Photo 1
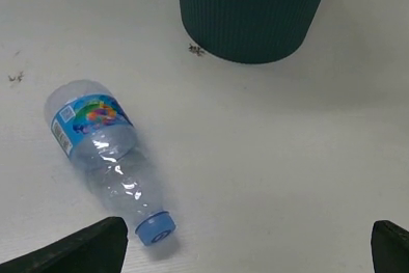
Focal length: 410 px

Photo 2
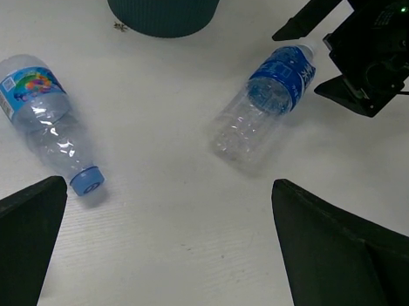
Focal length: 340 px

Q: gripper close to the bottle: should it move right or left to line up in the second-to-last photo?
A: left
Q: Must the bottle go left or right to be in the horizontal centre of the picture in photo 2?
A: right
